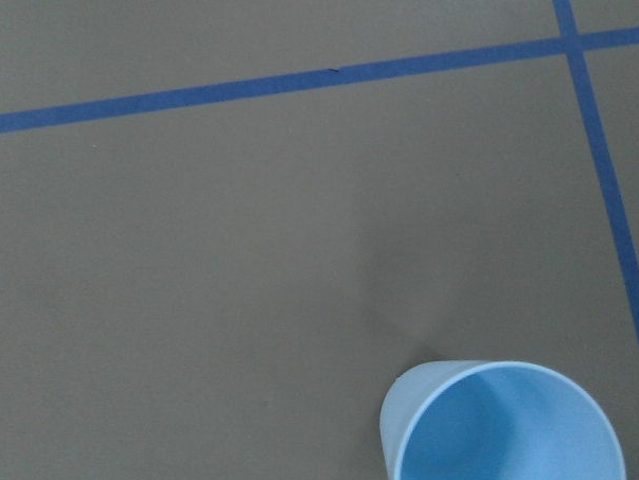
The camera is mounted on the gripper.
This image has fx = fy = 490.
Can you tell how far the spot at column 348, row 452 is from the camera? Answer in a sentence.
Its depth is about 24.6 cm.
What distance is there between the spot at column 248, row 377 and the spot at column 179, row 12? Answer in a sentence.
It comes to 20.0 cm.
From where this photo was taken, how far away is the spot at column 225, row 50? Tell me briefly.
Approximately 26.8 cm.
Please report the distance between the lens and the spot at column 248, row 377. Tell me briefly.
Approximately 24.8 cm.
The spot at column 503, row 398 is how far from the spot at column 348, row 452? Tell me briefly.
Roughly 8.2 cm in a straight line.
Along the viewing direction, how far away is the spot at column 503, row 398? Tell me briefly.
Maybe 24.4 cm.
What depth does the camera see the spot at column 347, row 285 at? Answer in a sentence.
That's 25.6 cm.
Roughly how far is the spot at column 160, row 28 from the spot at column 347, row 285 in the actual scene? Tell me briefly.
Somewhere around 17.2 cm.
